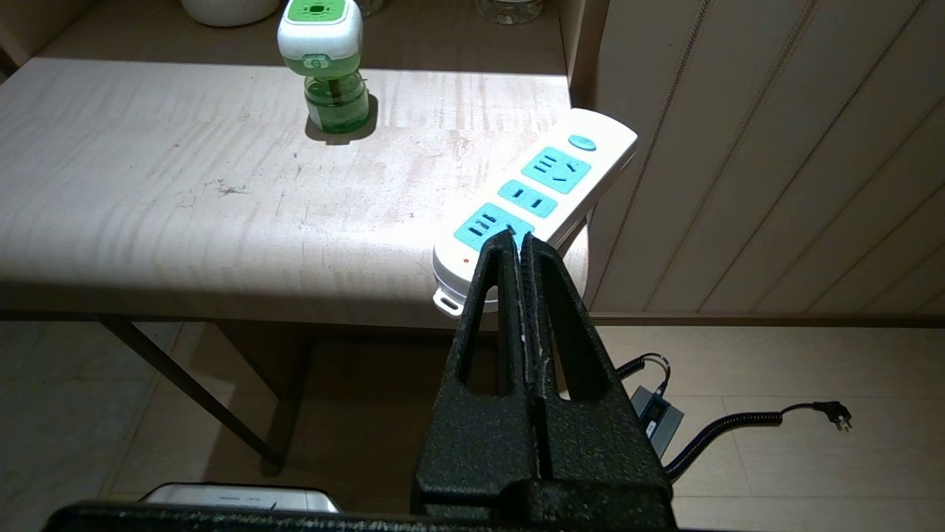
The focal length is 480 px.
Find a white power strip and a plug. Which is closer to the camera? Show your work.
White power strip: at (539, 199), depth ≈ 27.1 cm
Plug: at (833, 417), depth ≈ 99.0 cm
Comparison: 27.1 < 99.0
Closer to the camera: white power strip
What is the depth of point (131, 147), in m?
0.34
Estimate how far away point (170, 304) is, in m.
0.32
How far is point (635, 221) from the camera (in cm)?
85.2
